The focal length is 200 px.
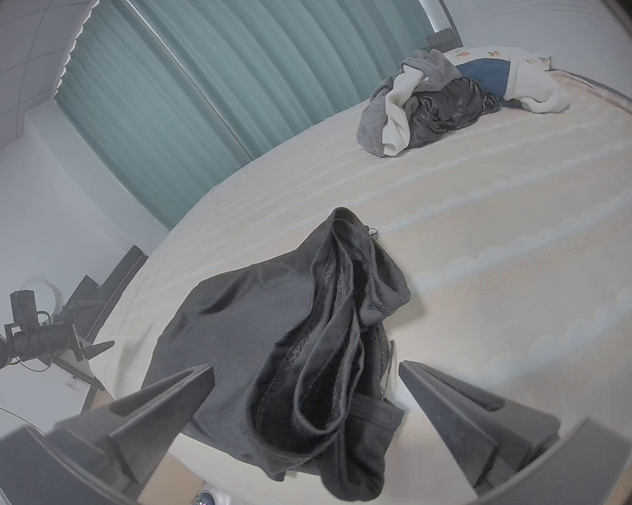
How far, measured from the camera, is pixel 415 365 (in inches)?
3.23

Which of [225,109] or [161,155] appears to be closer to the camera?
[225,109]

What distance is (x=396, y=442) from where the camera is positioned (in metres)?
0.078

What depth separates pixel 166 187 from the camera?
1852mm

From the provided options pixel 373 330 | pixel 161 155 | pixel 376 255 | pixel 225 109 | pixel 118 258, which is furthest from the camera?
pixel 118 258

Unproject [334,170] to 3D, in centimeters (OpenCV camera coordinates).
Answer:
(3.6, -15.9, 38.1)

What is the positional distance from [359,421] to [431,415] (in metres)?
0.043

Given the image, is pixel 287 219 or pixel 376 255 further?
pixel 287 219

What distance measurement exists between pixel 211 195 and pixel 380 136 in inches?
45.99

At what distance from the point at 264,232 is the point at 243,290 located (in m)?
0.137

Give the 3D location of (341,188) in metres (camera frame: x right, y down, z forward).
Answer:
(0.041, -0.101, 0.312)

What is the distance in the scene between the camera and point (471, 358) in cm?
9.0

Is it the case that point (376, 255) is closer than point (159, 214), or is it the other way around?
point (376, 255)

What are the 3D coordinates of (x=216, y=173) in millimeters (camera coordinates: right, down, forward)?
(-948, -777, 1762)

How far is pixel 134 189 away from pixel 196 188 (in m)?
0.925

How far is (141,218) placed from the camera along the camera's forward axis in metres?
1.973

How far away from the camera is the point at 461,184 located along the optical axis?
0.626ft

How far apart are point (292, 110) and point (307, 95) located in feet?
0.513

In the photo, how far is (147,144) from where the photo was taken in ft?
4.912

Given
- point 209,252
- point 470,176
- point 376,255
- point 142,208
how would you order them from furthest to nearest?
point 142,208 → point 209,252 → point 470,176 → point 376,255

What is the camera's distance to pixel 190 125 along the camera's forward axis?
142.0 centimetres

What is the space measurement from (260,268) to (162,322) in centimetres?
27.3

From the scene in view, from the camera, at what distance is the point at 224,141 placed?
60.68 inches
